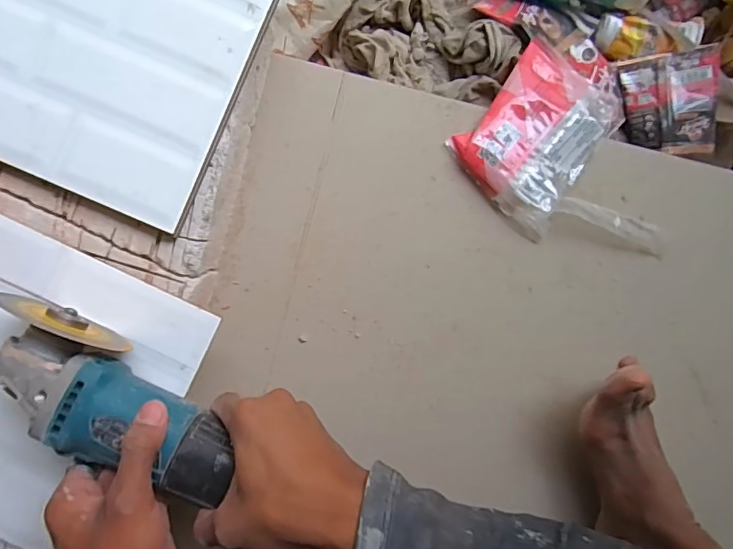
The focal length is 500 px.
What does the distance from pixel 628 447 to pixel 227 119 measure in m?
0.439

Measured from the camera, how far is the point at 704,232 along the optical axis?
503mm

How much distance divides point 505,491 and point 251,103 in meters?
0.448

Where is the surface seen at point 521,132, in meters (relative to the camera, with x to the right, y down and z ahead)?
(0.149, -0.137, 0.489)

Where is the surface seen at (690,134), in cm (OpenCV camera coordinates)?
(33.0, -14.3, 52.3)

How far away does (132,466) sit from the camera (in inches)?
12.52

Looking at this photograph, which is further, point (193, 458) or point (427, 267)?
point (427, 267)

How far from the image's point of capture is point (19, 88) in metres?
0.409

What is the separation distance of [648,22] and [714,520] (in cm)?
51.5

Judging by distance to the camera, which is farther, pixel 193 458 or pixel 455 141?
pixel 455 141

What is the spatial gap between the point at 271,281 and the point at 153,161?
15.9 centimetres

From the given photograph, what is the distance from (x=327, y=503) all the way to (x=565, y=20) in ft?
1.751

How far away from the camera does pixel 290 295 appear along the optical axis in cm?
50.4

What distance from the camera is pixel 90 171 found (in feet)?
1.331

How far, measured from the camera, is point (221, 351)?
0.500 m

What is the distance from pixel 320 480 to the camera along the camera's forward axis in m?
0.309

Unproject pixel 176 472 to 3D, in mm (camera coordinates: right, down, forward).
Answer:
(-129, 135, 338)

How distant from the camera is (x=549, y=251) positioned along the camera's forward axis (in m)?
0.510

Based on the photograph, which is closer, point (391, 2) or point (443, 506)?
point (443, 506)

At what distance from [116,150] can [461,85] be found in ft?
1.134

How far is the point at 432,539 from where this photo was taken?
293 millimetres
